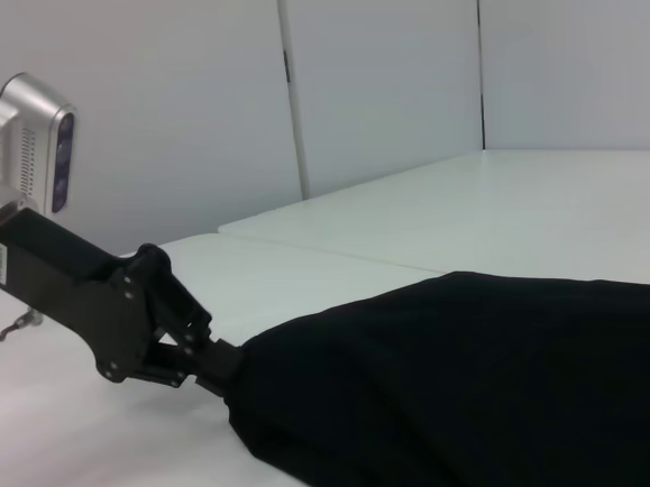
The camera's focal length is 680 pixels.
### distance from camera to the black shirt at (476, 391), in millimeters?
Roughly 369mm.

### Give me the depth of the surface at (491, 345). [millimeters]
Roughly 412mm.

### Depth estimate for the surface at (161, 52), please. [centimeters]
Roughly 87.8cm.

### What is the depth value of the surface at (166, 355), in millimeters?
Roughly 390mm.

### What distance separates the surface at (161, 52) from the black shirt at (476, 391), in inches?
Roughly 26.4in.

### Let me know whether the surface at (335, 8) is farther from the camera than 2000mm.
No.

